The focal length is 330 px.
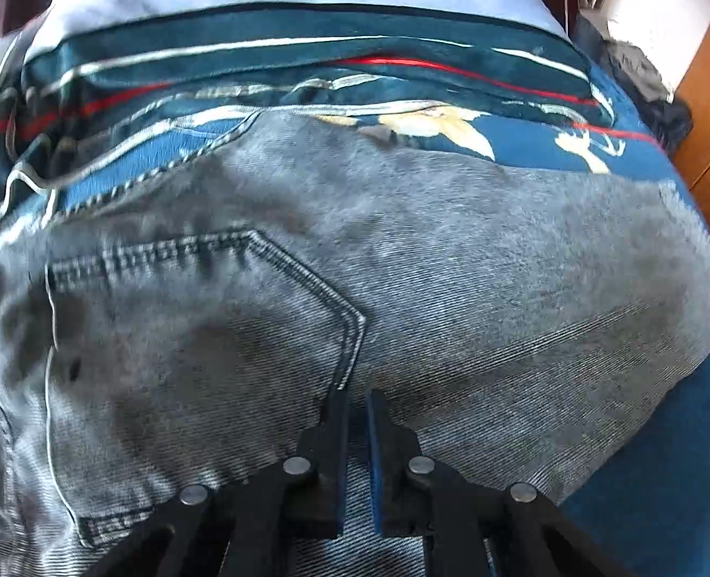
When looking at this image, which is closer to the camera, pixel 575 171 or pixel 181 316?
pixel 181 316

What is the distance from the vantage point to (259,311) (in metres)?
0.128

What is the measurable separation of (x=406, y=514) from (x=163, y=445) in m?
0.082

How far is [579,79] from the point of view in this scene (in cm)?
26.3

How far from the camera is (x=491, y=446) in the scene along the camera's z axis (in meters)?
0.114

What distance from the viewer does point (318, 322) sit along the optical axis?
0.434ft

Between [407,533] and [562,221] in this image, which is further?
[562,221]

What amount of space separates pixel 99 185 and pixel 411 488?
244 millimetres

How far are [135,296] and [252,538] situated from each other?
10.5cm

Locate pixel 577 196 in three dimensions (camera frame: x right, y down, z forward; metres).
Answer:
(0.163, -0.071, 0.197)

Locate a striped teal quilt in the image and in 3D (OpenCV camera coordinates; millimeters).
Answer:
(302, 68), at (-43, -189, 234)

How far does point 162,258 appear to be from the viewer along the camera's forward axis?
0.391 ft

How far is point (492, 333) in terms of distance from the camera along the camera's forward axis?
14.1 centimetres

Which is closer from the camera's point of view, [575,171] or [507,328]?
[507,328]

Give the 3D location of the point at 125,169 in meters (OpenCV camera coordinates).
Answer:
(-0.155, -0.085, 0.176)

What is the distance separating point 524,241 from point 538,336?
0.054 meters

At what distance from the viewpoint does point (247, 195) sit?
0.148 m

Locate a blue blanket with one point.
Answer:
(653,525)

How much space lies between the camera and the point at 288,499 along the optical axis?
0.209 ft
